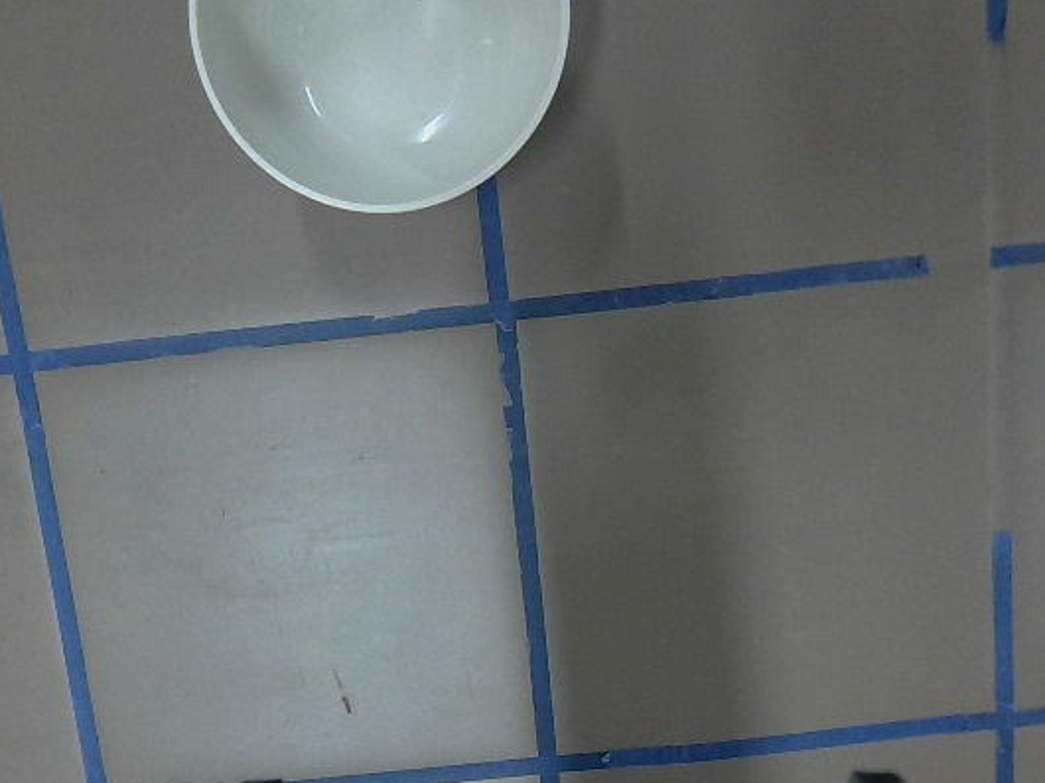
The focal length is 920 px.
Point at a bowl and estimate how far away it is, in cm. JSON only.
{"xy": [381, 99], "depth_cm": 42.9}
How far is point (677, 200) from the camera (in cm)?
43.6
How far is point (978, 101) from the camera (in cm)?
42.3
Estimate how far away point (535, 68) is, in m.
0.403
